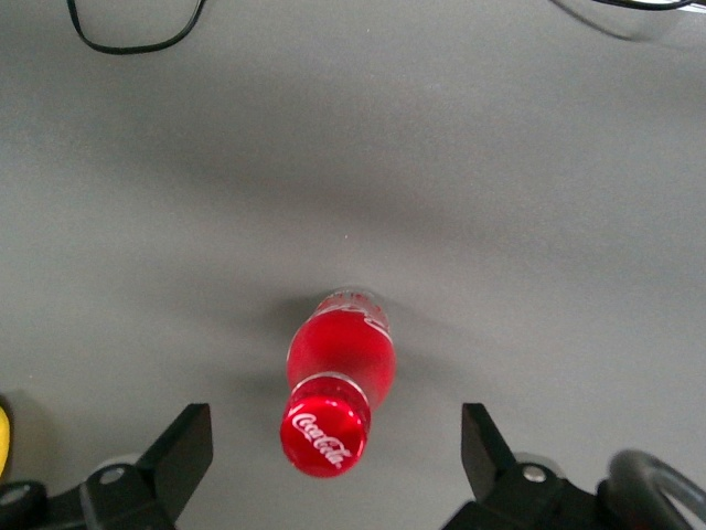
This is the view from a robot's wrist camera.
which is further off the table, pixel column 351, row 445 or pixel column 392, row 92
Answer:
pixel column 351, row 445
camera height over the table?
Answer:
30.4 centimeters
